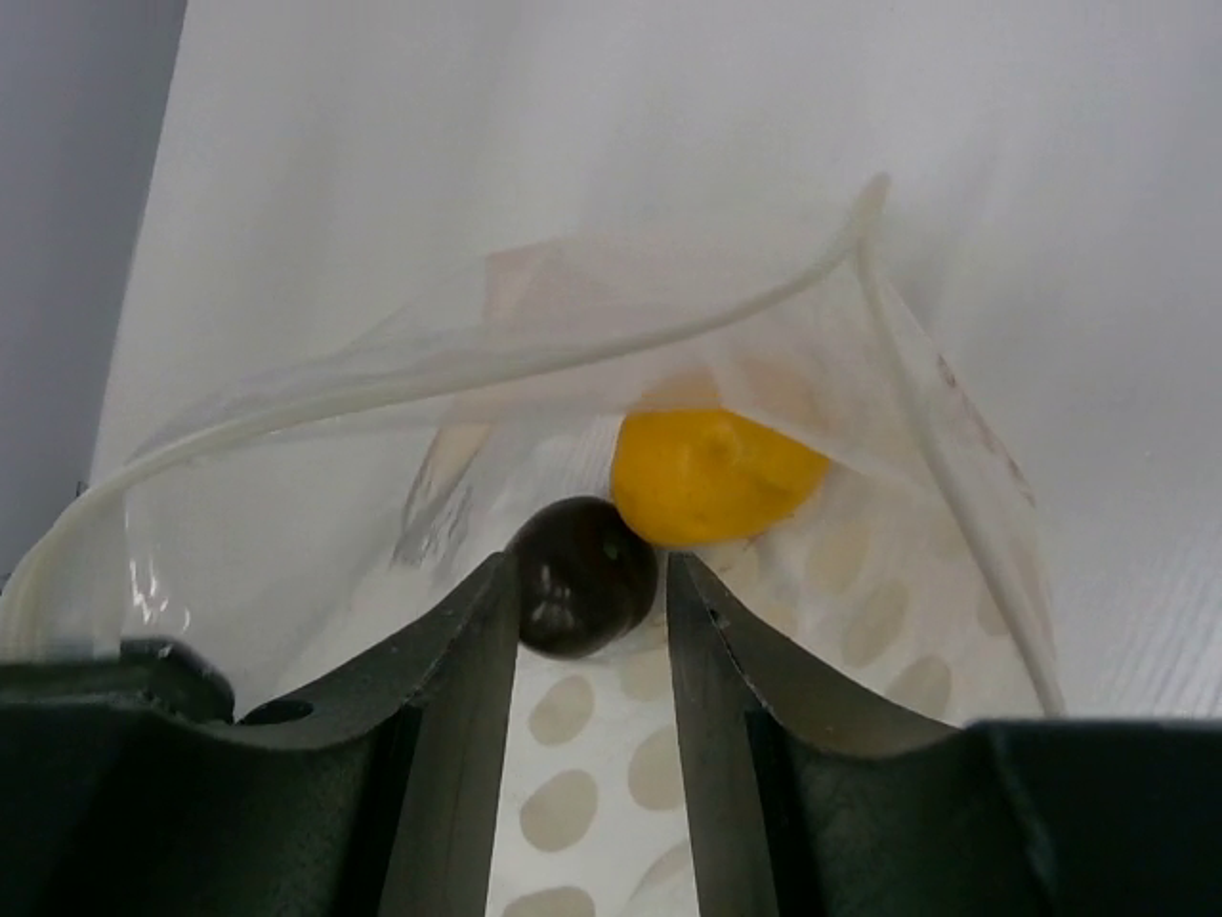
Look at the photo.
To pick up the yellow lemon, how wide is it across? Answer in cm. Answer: Looks like 4.6 centimeters.
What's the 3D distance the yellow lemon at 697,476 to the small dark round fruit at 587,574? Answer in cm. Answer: About 5.5 centimeters, straight-line.
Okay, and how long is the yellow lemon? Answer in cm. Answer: Looks like 7.5 centimeters.
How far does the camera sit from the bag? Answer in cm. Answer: Looks like 27.3 centimeters.
